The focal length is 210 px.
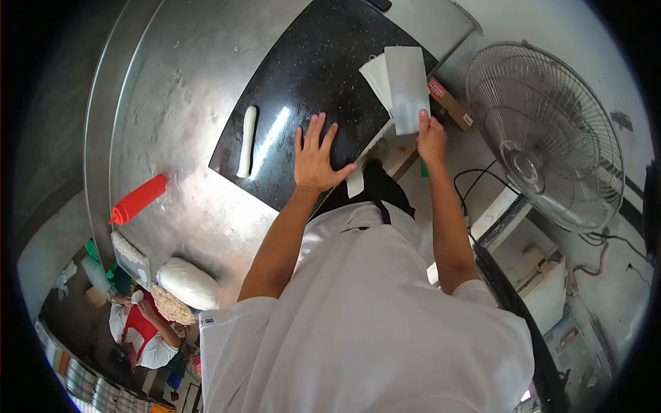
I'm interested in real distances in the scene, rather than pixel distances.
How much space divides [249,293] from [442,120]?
3.382ft

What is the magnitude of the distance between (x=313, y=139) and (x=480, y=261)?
2.147ft

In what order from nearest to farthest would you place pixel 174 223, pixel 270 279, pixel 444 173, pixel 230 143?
pixel 270 279 → pixel 444 173 → pixel 230 143 → pixel 174 223

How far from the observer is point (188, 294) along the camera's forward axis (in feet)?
1.964

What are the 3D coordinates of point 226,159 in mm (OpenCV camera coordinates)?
(-275, -130, 466)

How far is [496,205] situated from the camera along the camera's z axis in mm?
600

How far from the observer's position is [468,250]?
35.6cm

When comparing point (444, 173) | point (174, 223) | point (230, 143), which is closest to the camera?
point (444, 173)

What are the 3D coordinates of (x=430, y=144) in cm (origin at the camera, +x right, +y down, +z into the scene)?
(19.5, -14.2, 39.6)

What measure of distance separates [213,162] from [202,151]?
5.5 cm

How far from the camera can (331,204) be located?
48.18 inches

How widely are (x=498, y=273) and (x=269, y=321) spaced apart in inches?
25.25

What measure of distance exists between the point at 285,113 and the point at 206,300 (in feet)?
2.285

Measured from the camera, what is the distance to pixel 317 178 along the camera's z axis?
459 millimetres

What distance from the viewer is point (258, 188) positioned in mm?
509

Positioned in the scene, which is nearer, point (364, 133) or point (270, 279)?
point (270, 279)

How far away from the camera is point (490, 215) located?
59.6 centimetres

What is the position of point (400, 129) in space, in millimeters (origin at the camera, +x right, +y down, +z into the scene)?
(143, -186, 434)

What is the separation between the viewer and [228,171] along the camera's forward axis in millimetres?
478

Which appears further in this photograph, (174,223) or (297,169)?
(174,223)

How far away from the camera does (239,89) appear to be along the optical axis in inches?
15.98

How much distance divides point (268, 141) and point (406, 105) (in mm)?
324

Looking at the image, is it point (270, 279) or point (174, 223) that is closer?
point (270, 279)
